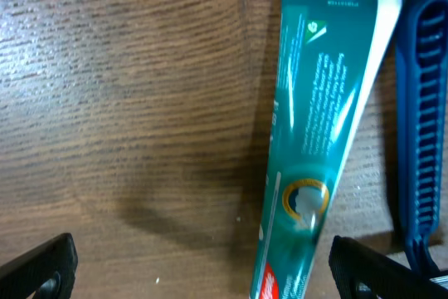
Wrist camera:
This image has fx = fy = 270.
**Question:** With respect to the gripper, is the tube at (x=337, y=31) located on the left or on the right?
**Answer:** Right

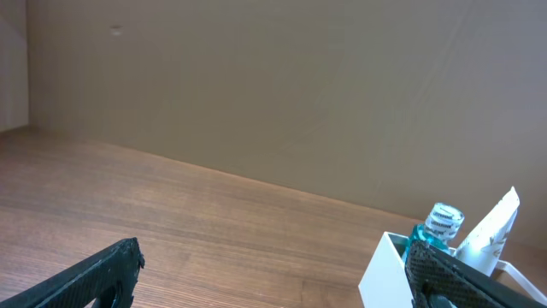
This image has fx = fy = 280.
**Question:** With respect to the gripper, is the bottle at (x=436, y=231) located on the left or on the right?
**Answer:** Right

